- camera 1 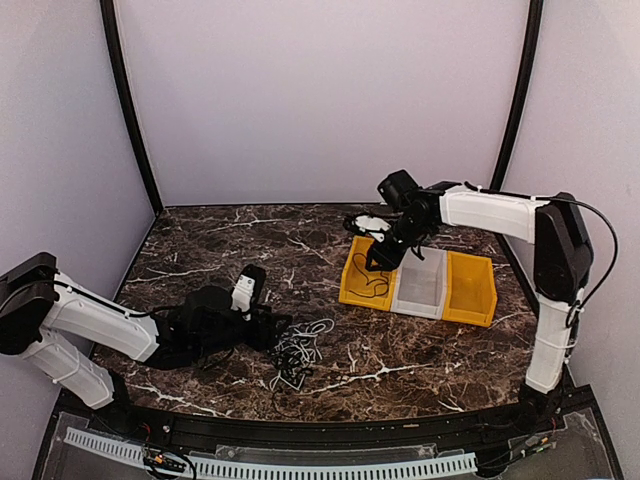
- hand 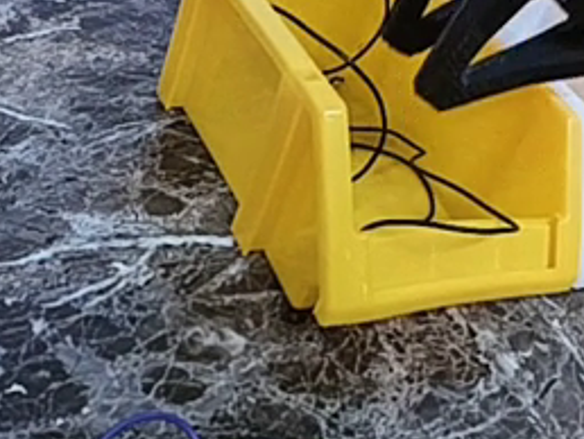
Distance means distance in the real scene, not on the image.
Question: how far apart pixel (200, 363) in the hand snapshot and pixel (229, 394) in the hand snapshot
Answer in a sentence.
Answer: From pixel (200, 363) in the hand snapshot to pixel (229, 394) in the hand snapshot it is 1.4 cm.

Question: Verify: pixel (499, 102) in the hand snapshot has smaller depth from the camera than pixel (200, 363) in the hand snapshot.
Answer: No

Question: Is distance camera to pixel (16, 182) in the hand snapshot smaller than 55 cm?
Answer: Yes

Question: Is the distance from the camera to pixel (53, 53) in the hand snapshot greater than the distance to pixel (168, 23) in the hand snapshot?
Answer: No

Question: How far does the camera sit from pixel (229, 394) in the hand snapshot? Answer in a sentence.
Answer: Measured from the camera, pixel (229, 394) in the hand snapshot is 23.5 cm away.

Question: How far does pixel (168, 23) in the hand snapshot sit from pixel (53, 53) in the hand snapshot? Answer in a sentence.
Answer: The Euclidean distance from pixel (53, 53) in the hand snapshot to pixel (168, 23) in the hand snapshot measures 7.5 cm.

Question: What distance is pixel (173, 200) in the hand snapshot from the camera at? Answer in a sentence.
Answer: The range from the camera to pixel (173, 200) in the hand snapshot is 29.5 cm.

